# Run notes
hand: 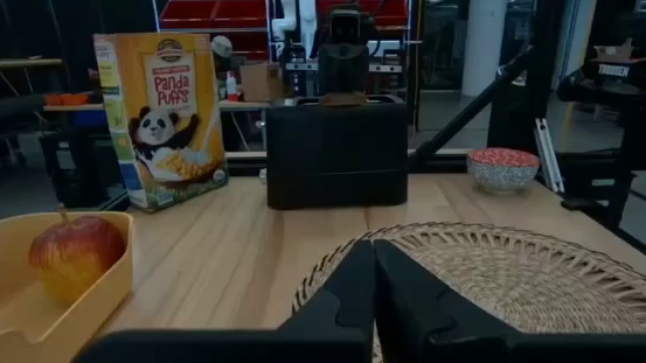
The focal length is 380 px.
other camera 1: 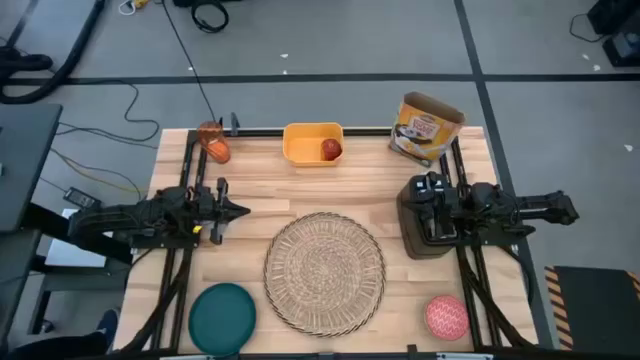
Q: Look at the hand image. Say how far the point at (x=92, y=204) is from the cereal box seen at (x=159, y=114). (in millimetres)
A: 2819 millimetres
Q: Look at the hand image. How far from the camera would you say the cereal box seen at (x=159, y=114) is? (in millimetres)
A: 599 millimetres
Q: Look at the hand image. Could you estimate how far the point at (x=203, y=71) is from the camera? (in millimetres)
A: 653 millimetres
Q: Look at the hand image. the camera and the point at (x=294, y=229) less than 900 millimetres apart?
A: yes
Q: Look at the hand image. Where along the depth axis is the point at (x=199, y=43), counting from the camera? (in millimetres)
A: 631 millimetres
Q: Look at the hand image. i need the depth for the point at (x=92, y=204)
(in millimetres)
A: 2966 millimetres
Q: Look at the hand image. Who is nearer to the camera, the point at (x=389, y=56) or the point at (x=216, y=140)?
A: the point at (x=389, y=56)
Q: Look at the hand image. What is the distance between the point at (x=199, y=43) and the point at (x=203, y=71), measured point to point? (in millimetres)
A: 45 millimetres
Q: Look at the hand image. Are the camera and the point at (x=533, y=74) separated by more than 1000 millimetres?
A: no
